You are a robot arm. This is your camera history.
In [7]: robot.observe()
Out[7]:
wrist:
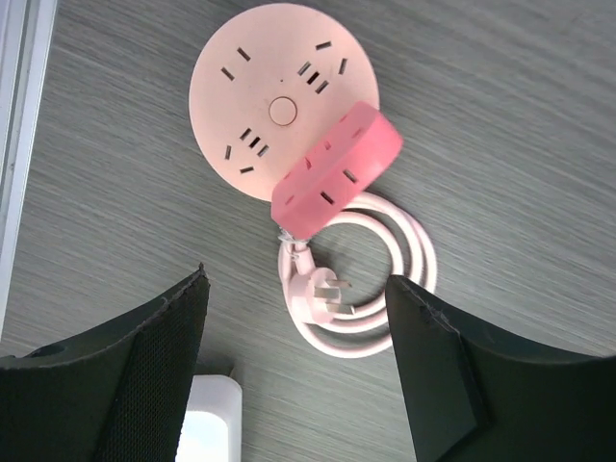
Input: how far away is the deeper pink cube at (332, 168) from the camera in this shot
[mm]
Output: 150 millimetres
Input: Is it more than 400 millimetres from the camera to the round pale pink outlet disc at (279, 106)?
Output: no
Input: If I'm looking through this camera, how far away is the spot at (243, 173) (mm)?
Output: 210 millimetres
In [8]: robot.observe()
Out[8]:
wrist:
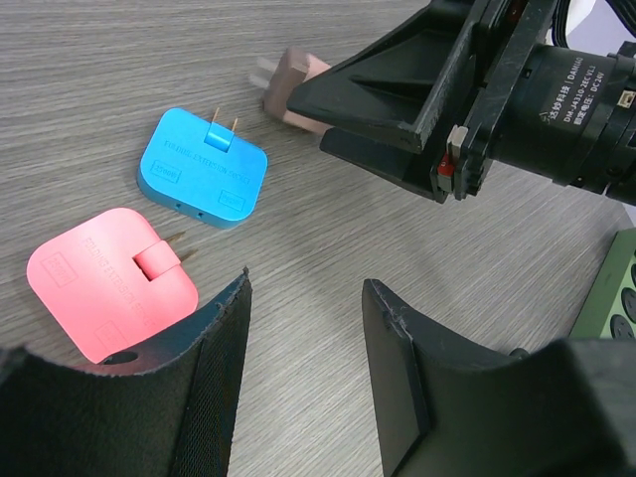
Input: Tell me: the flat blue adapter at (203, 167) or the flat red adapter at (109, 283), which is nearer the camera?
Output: the flat red adapter
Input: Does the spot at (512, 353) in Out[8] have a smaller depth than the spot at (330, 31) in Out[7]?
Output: no
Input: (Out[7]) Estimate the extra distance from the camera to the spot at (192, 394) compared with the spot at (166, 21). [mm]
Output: 43 millimetres
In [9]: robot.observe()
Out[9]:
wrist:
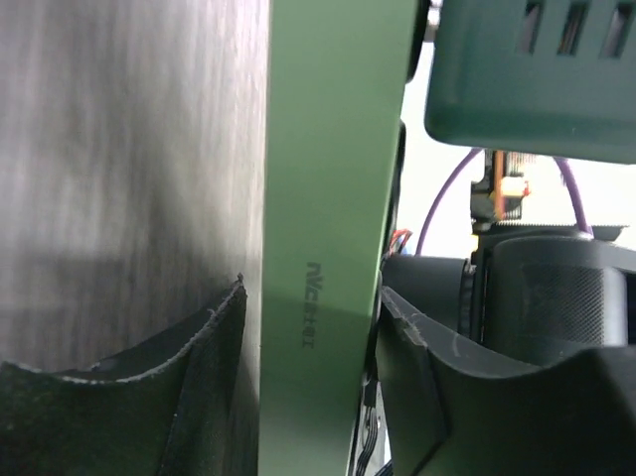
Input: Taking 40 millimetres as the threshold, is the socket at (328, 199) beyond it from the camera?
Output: yes
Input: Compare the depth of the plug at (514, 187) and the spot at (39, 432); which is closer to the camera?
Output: the spot at (39, 432)
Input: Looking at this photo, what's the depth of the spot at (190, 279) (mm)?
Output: 131 millimetres
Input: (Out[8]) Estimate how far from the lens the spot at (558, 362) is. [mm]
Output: 39 millimetres
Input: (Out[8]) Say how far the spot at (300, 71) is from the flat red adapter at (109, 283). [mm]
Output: 160 millimetres
